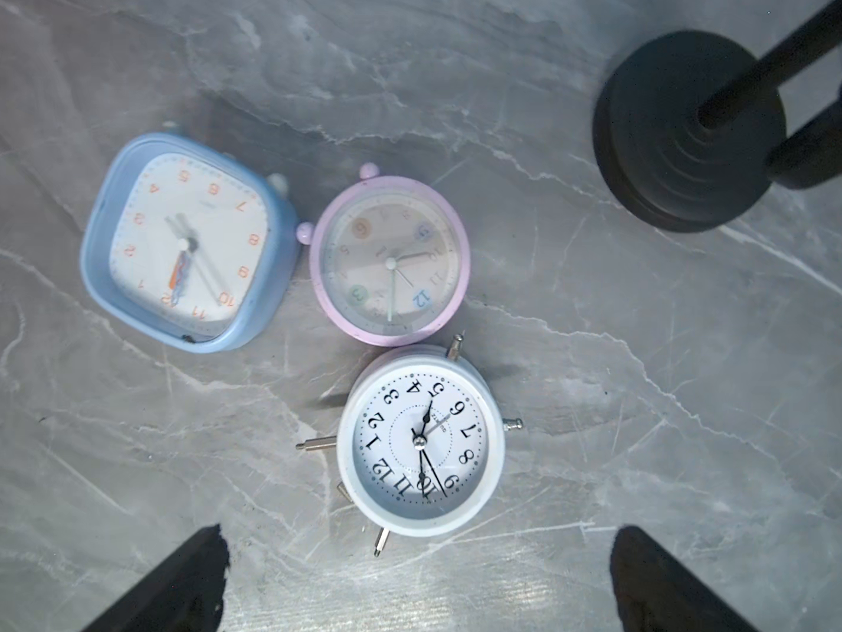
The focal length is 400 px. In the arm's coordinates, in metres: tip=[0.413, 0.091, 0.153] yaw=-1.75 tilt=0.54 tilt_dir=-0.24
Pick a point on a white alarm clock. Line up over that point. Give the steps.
White alarm clock: pixel (421, 436)
Spot straight below the gripper: (414, 451)
Error right in the picture: about 0.003 m
Error up in the picture: about 0.008 m
Picture right, in the arm's axes = (cos(yaw), sin(yaw)) = (cos(-1.75), sin(-1.75)) = (-0.178, -0.984)
Picture up, in the arm's axes = (-sin(yaw), cos(yaw)) = (0.984, -0.178)
Move = error right * picture right + error up * picture up = 0.003 * (-0.178, -0.984) + 0.008 * (0.984, -0.178) = (0.007, -0.004) m
Goal = tip + move = (0.413, 0.091) + (0.007, -0.004) = (0.420, 0.087) m
Distance to move = sqrt(0.007^2 + (-0.004)^2) = 0.008 m
Already lined up (within 0.02 m)? 0.008 < 0.02, so yes
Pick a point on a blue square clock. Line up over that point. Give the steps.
Blue square clock: pixel (189, 248)
Spot straight below the gripper: (414, 451)
Error right in the picture: about -0.114 m
Error up in the picture: about 0.092 m
Picture right, in the arm's axes = (cos(yaw), sin(yaw)) = (cos(-1.75), sin(-1.75)) = (-0.178, -0.984)
Picture up, in the arm's axes = (-sin(yaw), cos(yaw)) = (0.984, -0.178)
Move = error right * picture right + error up * picture up = -0.114 * (-0.178, -0.984) + 0.092 * (0.984, -0.178) = (0.111, 0.096) m
Goal = tip + move = (0.413, 0.091) + (0.111, 0.096) = (0.524, 0.187) m
Distance to move = sqrt(0.111^2 + 0.096^2) = 0.147 m
Already lined up (within 0.02 m)? 0.147 >= 0.02, so no
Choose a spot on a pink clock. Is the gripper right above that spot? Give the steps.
Pink clock: pixel (389, 246)
Spot straight below the gripper: (414, 451)
Error right in the picture: about -0.014 m
Error up in the picture: about 0.100 m
Picture right, in the arm's axes = (cos(yaw), sin(yaw)) = (cos(-1.75), sin(-1.75)) = (-0.178, -0.984)
Picture up, in the arm's axes = (-sin(yaw), cos(yaw)) = (0.984, -0.178)
Move = error right * picture right + error up * picture up = -0.014 * (-0.178, -0.984) + 0.100 * (0.984, -0.178) = (0.101, -0.004) m
Goal = tip + move = (0.413, 0.091) + (0.101, -0.004) = (0.514, 0.087) m
Distance to move = sqrt(0.101^2 + (-0.004)^2) = 0.101 m
Lined up (within 0.02 m)? 0.101 >= 0.02, so no
